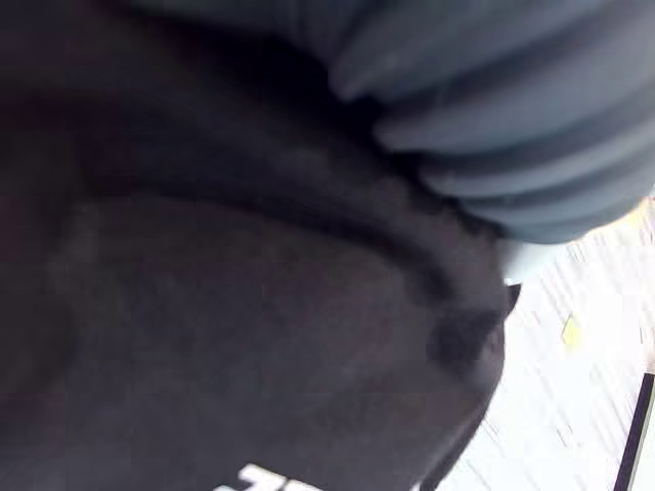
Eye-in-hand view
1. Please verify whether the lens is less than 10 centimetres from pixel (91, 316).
yes
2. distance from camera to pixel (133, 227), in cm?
6.5 centimetres
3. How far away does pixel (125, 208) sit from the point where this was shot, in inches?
2.6 inches
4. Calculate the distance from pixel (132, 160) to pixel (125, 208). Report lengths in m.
0.010 metres
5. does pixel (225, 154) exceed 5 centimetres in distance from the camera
yes
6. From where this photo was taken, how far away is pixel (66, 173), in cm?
6.1 centimetres
